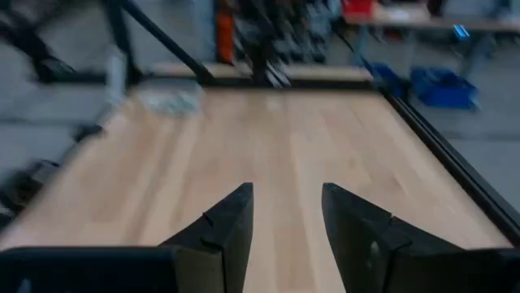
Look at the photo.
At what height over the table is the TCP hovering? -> 245 millimetres.
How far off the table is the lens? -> 326 millimetres.
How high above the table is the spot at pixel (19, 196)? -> 17 millimetres.
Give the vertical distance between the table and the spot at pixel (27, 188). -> 18 millimetres.
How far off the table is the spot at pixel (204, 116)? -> 0 millimetres.
